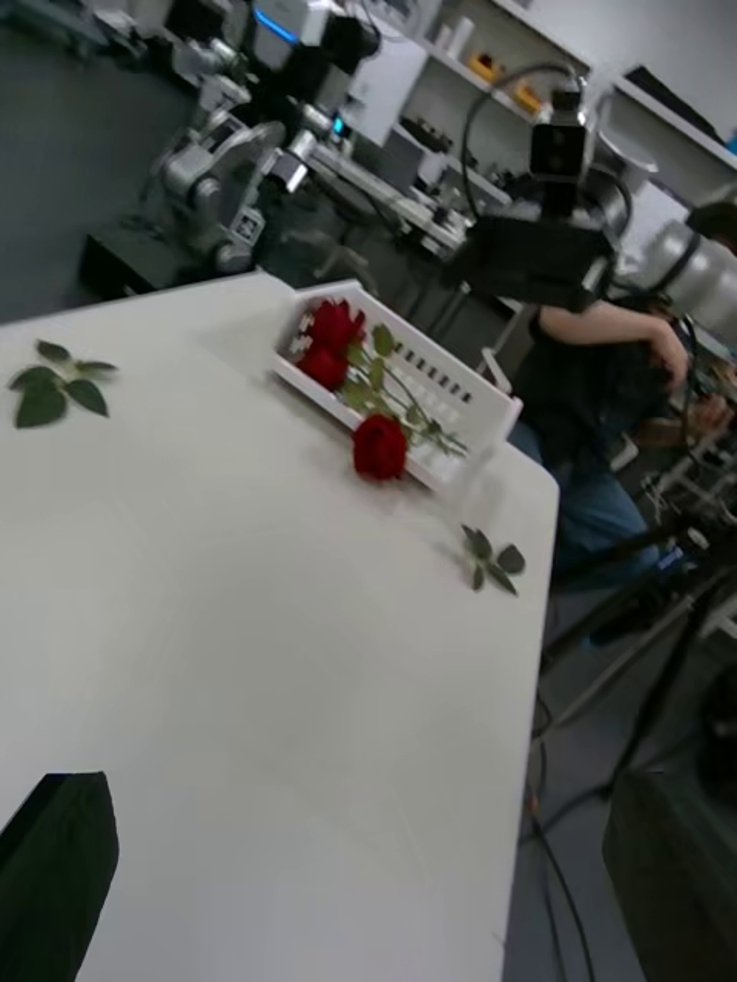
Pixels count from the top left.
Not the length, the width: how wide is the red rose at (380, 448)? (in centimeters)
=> Approx. 6.9 cm.
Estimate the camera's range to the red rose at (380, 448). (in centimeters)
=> Approx. 79.0 cm.
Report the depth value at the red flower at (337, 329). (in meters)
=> Approx. 0.893 m.
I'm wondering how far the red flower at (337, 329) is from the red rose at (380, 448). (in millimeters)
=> Approx. 220 mm.
